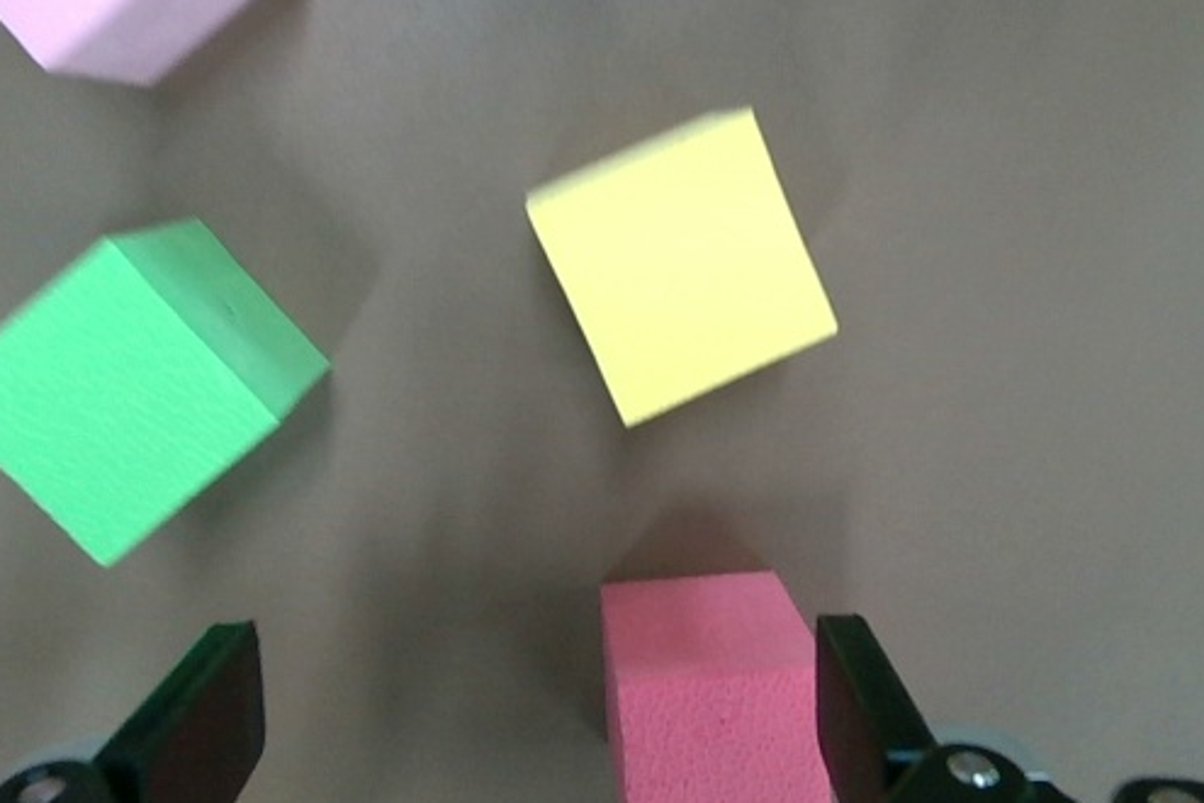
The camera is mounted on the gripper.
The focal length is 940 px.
Suppose the green block at pixel (149, 366) and the yellow block at pixel (674, 249) switched positions. On which side of the green block at pixel (149, 366) would the yellow block at pixel (674, 249) then be, right or left? Format: JSON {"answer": "left"}
Approaching the green block at pixel (149, 366) to sweep it over to the yellow block at pixel (674, 249): come at it from the right or left, in camera terms? Format: JSON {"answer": "left"}
